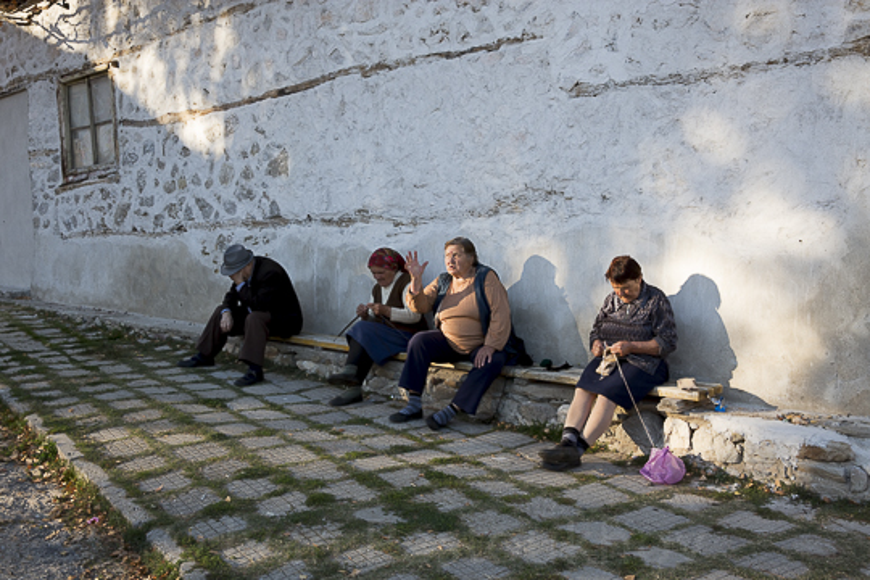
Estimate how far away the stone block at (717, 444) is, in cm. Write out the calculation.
Endpoints: (693, 433), (740, 461)
True span ≈ 27.0 cm
Span in pixels = √((740 − 693)² + (461 − 433)²) = 55 px
Focal length ≈ 720 px
Depth = focal length × true span ÷ span in pixels = 720 × 27.0 ÷ 55 = 353.5 cm
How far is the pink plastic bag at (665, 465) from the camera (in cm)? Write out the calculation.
Endpoints: (640, 470), (686, 470)
True span ≈ 21.8 cm
Span in pixels = 686 − 640 = 46 px
Depth = focal length × true span ÷ span in pixels = 720 × 21.8 ÷ 46 = 341.2 cm
